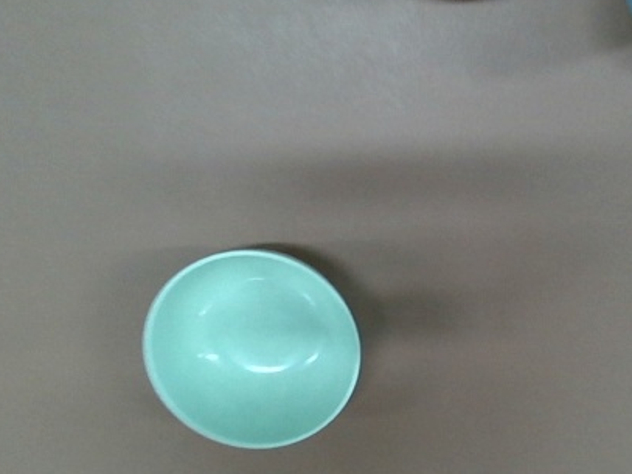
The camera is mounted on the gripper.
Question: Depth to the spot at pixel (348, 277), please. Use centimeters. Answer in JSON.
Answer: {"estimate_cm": 41.9}

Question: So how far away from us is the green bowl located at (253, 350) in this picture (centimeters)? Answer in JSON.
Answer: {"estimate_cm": 43.2}

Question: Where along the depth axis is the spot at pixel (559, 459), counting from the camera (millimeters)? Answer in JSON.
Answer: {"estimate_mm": 435}

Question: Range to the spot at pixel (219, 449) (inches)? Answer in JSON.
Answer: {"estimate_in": 18.1}

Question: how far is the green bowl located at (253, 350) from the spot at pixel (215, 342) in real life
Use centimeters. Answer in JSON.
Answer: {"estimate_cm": 2.8}

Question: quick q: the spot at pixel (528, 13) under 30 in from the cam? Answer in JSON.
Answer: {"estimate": true}

